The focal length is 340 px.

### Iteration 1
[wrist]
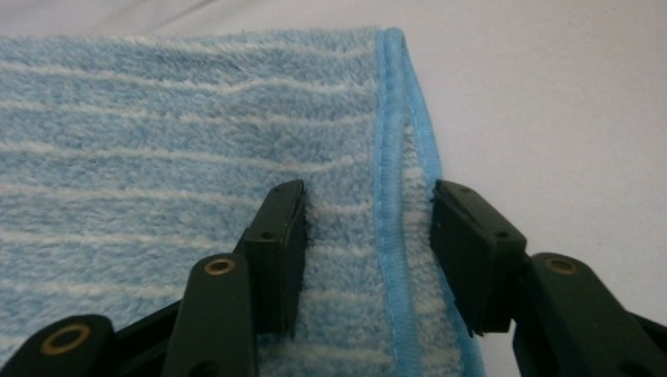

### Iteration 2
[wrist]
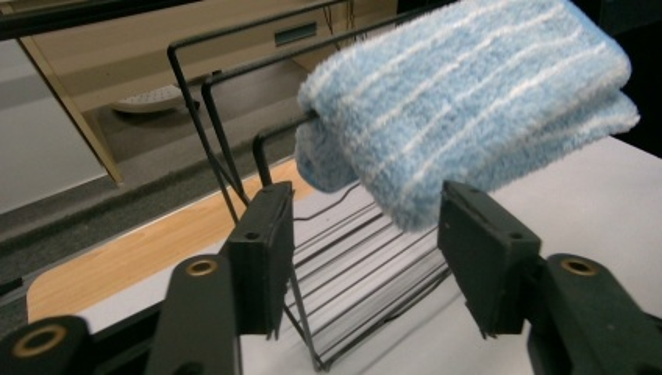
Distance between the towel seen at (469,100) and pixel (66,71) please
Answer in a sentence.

A straight line from the towel seen at (469,100) to pixel (66,71) would be 131.7 cm long.

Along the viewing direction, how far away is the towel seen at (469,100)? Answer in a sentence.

The towel seen at (469,100) sits 14.8 cm from the camera.

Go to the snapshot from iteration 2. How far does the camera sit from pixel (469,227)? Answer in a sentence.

Pixel (469,227) lies at roughly 8.3 cm from the camera.

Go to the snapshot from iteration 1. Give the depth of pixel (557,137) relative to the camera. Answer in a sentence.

The estimated depth of pixel (557,137) from the camera is 13.3 cm.

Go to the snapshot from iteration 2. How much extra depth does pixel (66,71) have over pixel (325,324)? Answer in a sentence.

Measured from the camera, pixel (66,71) sits behind pixel (325,324) by 71.9 cm.

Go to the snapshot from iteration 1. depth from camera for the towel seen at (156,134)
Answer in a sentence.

The camera sees the towel seen at (156,134) at a depth of 12.3 cm.

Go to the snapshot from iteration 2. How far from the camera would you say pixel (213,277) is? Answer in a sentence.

Pixel (213,277) appears at a camera distance of 6.6 cm.

